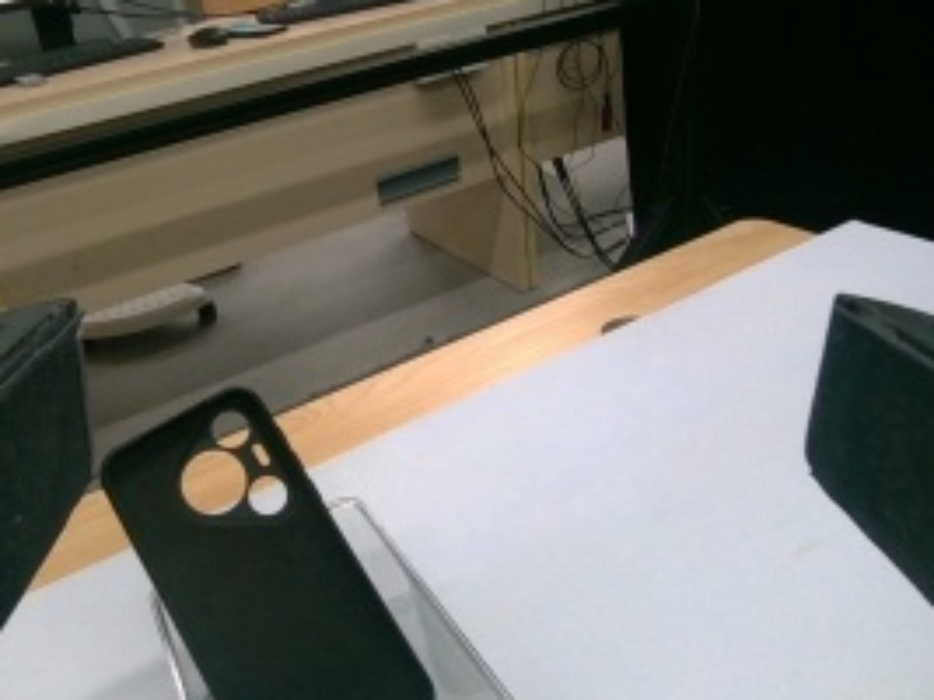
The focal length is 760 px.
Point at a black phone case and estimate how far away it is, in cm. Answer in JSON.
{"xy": [285, 621], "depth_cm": 32.1}
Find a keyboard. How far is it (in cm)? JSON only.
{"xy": [61, 61], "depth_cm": 150.3}
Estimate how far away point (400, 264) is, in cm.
219.3
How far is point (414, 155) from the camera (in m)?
1.667
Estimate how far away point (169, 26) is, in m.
1.897
